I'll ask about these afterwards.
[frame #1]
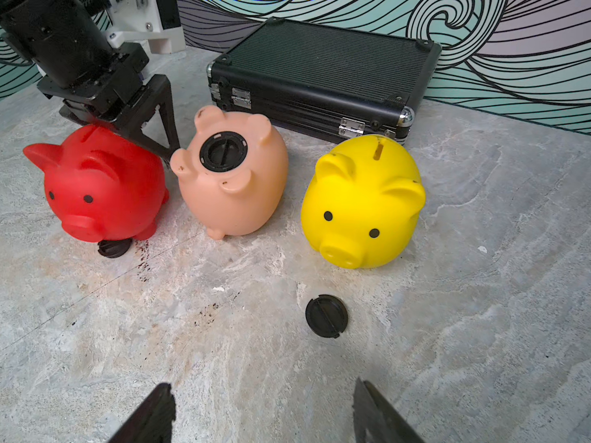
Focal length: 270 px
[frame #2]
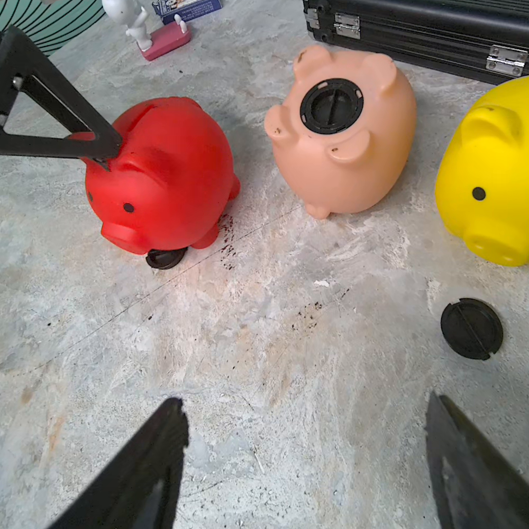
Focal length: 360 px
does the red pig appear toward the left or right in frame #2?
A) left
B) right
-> A)
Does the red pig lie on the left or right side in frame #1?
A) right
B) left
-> B)
